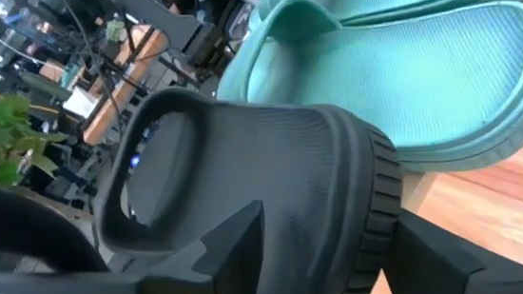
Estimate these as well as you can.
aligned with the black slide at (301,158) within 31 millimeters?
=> Yep.
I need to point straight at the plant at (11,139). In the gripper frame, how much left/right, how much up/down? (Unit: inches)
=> Go 11.5 inches left and 1.1 inches down.
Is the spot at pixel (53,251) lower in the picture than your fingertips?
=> Yep.
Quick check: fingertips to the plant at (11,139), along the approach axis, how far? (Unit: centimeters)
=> About 19.7 centimeters, forward only.
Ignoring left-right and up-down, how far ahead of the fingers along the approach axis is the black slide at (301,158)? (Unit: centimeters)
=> Still 1.4 centimeters.
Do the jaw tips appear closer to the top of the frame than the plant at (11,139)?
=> Nope.
